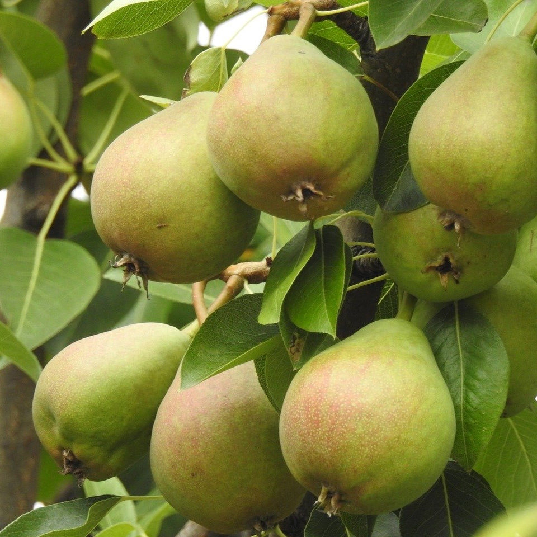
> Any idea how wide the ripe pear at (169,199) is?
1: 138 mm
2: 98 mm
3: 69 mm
3
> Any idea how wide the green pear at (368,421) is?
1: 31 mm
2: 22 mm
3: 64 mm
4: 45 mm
3
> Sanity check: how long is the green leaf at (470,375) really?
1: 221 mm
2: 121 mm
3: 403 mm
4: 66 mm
4
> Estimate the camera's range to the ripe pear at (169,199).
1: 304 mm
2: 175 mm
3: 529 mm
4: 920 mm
3
